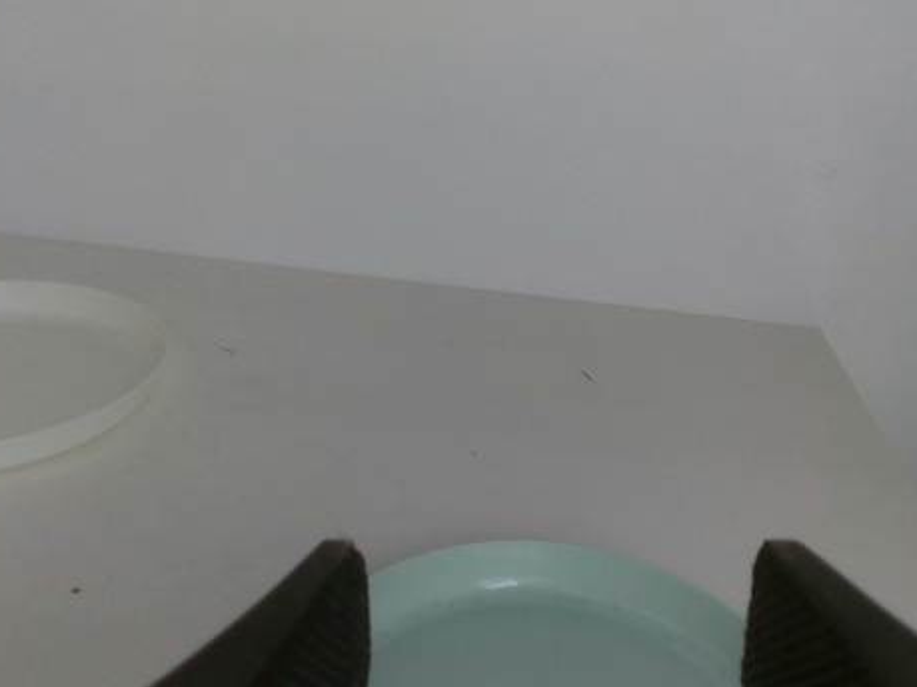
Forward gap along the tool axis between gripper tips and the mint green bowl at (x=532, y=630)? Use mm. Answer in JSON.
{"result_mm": 186}
